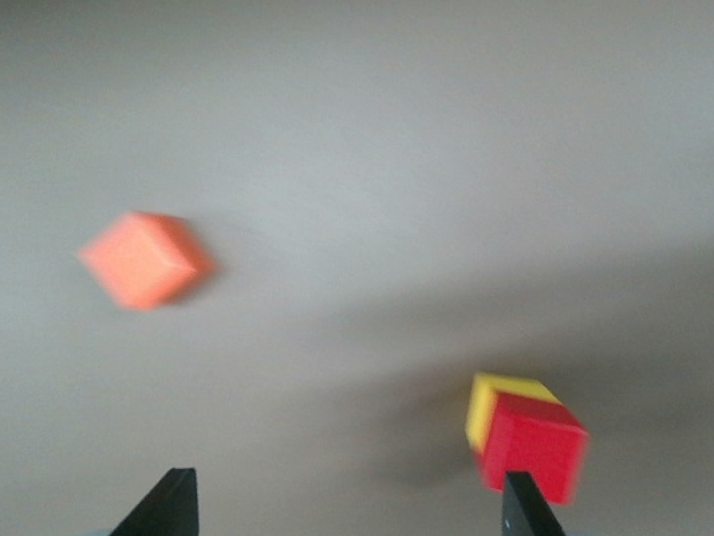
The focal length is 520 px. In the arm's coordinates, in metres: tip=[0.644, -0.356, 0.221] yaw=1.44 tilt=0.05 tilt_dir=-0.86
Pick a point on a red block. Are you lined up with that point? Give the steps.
Red block: at (536, 437)
Where the gripper would land: (382, 329)
Gap right in the picture ≈ 0.091 m
Gap up in the picture ≈ -0.043 m
Picture right, in the arm's axes = (cos(yaw), sin(yaw)) = (cos(1.44), sin(1.44)) = (0.130, 0.991)
Picture up, in the arm's axes = (-sin(yaw), cos(yaw)) = (-0.991, 0.130)
Move = gap right * picture right + gap up * picture up = 0.091 * (0.130, 0.991) + (-0.043) * (-0.991, 0.130) = (0.054, 0.085) m
Target = tip + move = (0.644, -0.356) + (0.054, 0.085) = (0.698, -0.271) m
Distance to move = sqrt(0.054^2 + 0.085^2) = 0.101 m
Lined up (within 0.02 m)? 0.101 >= 0.02, so no
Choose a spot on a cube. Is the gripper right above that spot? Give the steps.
Cube: at (146, 259)
Where the gripper would land: (382, 329)
Gap right in the picture ≈ -0.154 m
Gap up in the picture ≈ 0.058 m
Picture right, in the arm's axes = (cos(yaw), sin(yaw)) = (cos(1.44), sin(1.44)) = (0.130, 0.991)
Picture up, in the arm's axes = (-sin(yaw), cos(yaw)) = (-0.991, 0.130)
Move = gap right * picture right + gap up * picture up = -0.154 * (0.130, 0.991) + 0.058 * (-0.991, 0.130) = (-0.077, -0.145) m
Target = tip + move = (0.644, -0.356) + (-0.077, -0.145) = (0.567, -0.501) m
Distance to move = sqrt((-0.077)^2 + (-0.145)^2) = 0.164 m
Lined up (within 0.02 m)? 0.164 >= 0.02, so no
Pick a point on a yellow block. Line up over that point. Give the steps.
Yellow block: at (489, 386)
Where the gripper would land: (382, 329)
Gap right in the picture ≈ 0.075 m
Gap up in the picture ≈ -0.034 m
Picture right, in the arm's axes = (cos(yaw), sin(yaw)) = (cos(1.44), sin(1.44)) = (0.130, 0.991)
Picture up, in the arm's axes = (-sin(yaw), cos(yaw)) = (-0.991, 0.130)
Move = gap right * picture right + gap up * picture up = 0.075 * (0.130, 0.991) + (-0.034) * (-0.991, 0.130) = (0.043, 0.070) m
Target = tip + move = (0.644, -0.356) + (0.043, 0.070) = (0.687, -0.286) m
Distance to move = sqrt(0.043^2 + 0.070^2) = 0.082 m
Lined up before the move (within 0.02 m)? 0.082 >= 0.02, so no
